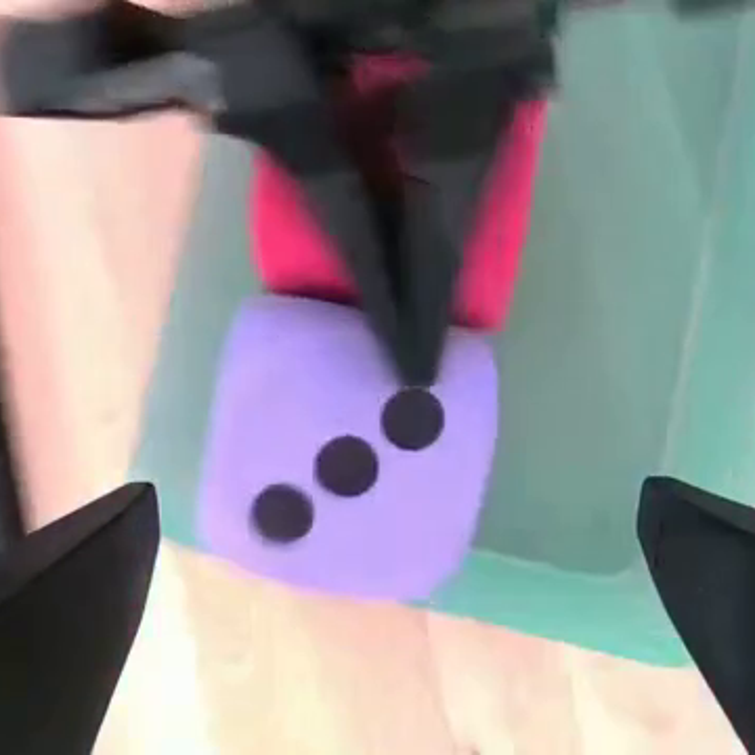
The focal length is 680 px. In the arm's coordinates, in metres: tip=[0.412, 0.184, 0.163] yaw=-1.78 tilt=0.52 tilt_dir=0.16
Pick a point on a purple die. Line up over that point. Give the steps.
Purple die: pixel (351, 458)
Spot straight below the gripper: (431, 493)
Error right in the picture: about -0.020 m
Error up in the picture: about 0.009 m
Picture right, in the arm's axes = (cos(yaw), sin(yaw)) = (cos(-1.78), sin(-1.78)) = (-0.208, -0.978)
Picture up, in the arm's axes = (-sin(yaw), cos(yaw)) = (0.978, -0.208)
Move = error right * picture right + error up * picture up = -0.020 * (-0.208, -0.978) + 0.009 * (0.978, -0.208) = (0.013, 0.018) m
Target = tip + move = (0.412, 0.184) + (0.013, 0.018) = (0.425, 0.202) m
Length of the move = sqrt(0.013^2 + 0.018^2) = 0.022 m
Already lined up (within 0.02 m)? 0.022 >= 0.02, so no
